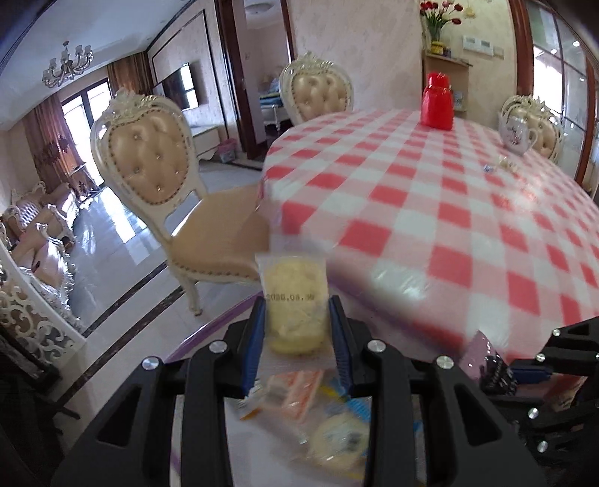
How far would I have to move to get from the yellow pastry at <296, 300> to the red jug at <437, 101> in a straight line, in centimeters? From the yellow pastry at <296, 300> to the red jug at <437, 101> it is 91.7 cm.
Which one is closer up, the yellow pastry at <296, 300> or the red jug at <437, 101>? Of the yellow pastry at <296, 300> and the red jug at <437, 101>, the shallower in depth is the yellow pastry.
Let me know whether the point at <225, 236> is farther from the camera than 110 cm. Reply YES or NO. NO
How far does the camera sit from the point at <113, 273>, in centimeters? In this image, the depth of the point at <113, 273> is roughly 145.1 cm.
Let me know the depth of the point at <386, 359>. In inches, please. The point at <386, 359> has a depth from the camera of 2.8 in.
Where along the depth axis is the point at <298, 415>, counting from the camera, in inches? The point at <298, 415> lies at roughly 7.9 in from the camera.
